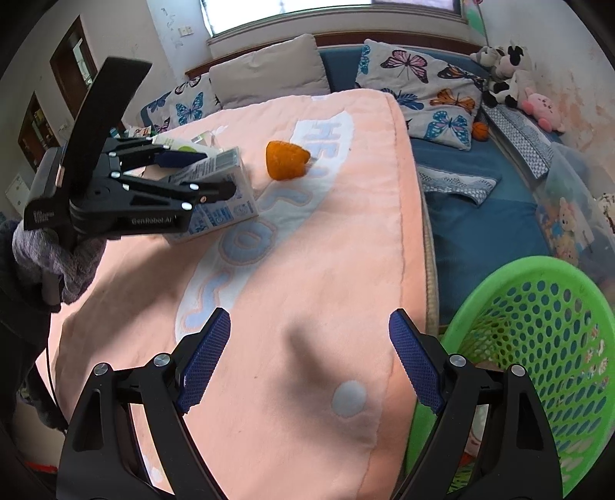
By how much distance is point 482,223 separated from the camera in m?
0.518

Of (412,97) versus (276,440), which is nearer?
(276,440)

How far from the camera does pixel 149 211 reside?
0.376 feet

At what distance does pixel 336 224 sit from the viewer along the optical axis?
0.679ft

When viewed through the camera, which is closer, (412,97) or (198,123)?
(198,123)

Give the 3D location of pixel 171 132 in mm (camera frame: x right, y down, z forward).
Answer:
(-389, -325, 525)

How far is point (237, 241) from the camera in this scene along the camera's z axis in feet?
0.719

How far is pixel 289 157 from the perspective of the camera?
10.05 inches

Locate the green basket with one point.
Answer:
(538,346)

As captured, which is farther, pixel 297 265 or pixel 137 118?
pixel 137 118

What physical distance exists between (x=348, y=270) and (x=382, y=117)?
0.282 m

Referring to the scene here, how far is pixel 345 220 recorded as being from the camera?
0.207 meters

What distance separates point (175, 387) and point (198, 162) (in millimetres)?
203

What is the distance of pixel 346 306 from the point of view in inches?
6.29

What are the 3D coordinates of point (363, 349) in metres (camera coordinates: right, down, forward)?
(0.034, 0.065, 0.140)

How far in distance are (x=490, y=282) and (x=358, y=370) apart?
0.122m

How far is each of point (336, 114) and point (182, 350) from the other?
401 millimetres

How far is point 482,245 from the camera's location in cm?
48.1
